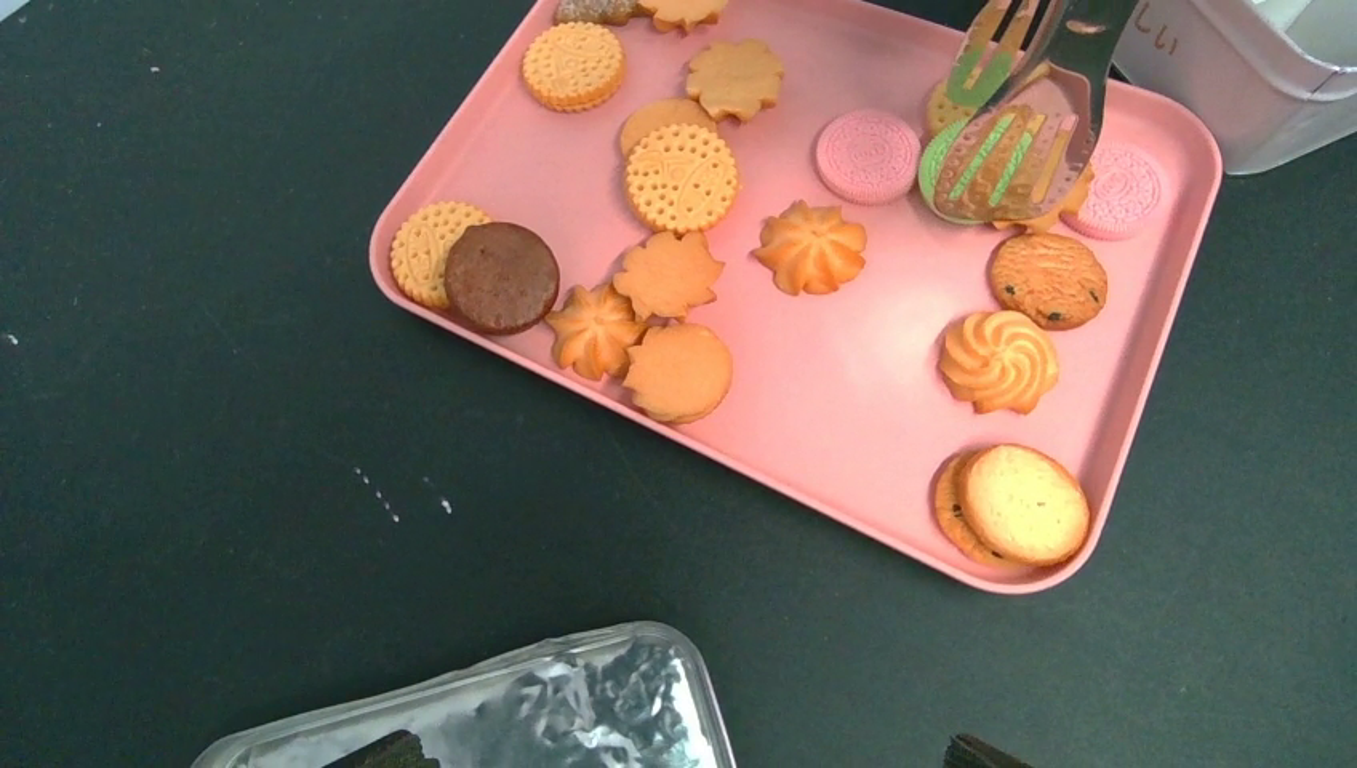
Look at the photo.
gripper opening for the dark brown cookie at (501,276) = 1.7 inches
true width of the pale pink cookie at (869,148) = 1.7 inches
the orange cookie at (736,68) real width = 1.6 inches
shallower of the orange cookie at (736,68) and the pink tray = The pink tray
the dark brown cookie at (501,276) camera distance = 10.6 inches
